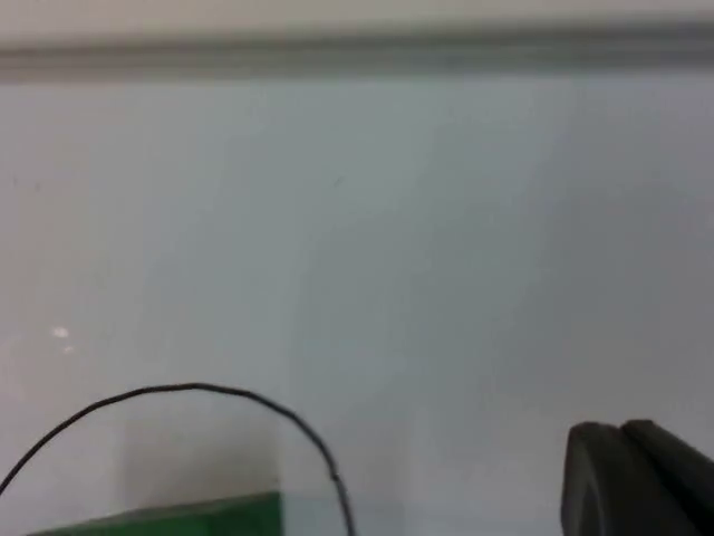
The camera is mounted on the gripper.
Check the photo: how much farther is the point at x=310, y=328 than the point at x=586, y=434? Use a full sentence.
The depth gap between the point at x=586, y=434 and the farther point at x=310, y=328 is 97 millimeters.

Check the photo: how much farther is the point at x=585, y=340 than the point at x=584, y=465? Use a full sentence.
The depth gap between the point at x=584, y=465 and the farther point at x=585, y=340 is 82 millimeters.

Check the photo: how much farther is the point at x=224, y=180 than the point at x=632, y=292? Use a full sentence.
The depth gap between the point at x=632, y=292 and the farther point at x=224, y=180 is 34 millimeters.

Quick one: depth of the point at x=309, y=199? Use a full sentence.
The depth at the point at x=309, y=199 is 215 millimeters.

